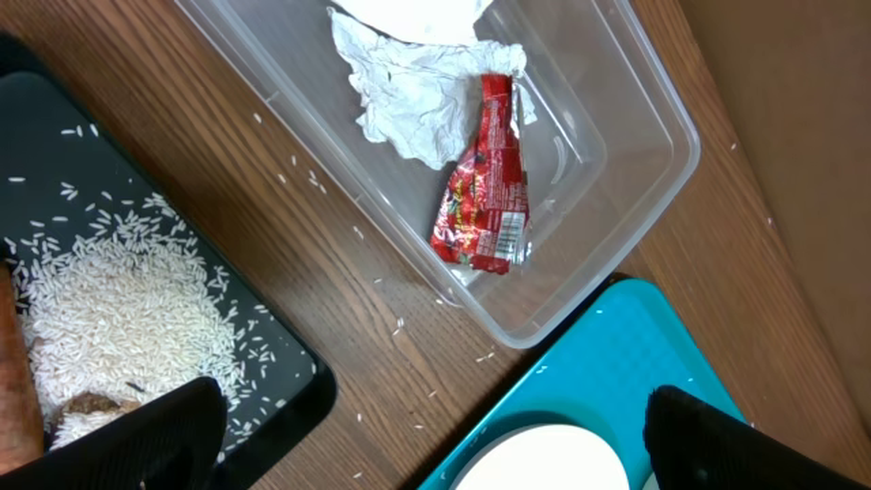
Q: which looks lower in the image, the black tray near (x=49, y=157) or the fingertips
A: The fingertips
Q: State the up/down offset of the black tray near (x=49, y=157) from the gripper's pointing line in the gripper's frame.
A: 0.009m up
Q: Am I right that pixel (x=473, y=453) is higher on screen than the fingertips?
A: No
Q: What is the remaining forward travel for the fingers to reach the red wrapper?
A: ~0.221m
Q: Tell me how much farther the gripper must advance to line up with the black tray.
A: ~0.170m
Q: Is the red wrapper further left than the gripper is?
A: No
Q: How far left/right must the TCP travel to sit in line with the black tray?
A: 0.216m to the left
